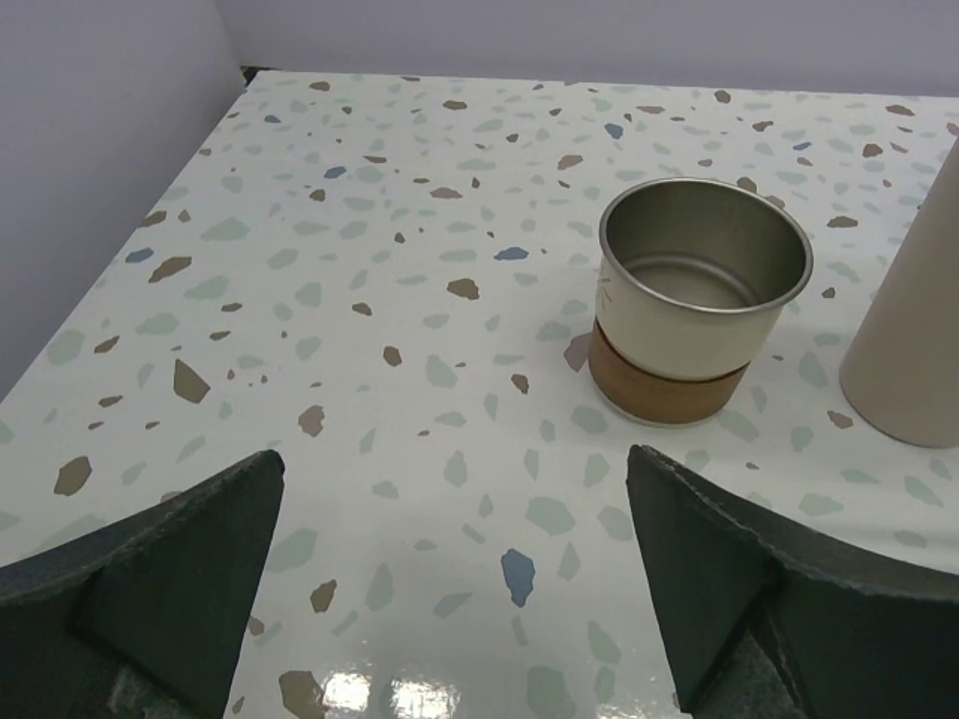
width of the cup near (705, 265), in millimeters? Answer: about 71 millimeters
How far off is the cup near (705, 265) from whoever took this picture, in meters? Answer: about 0.265 meters
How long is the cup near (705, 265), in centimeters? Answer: about 10.3 centimeters
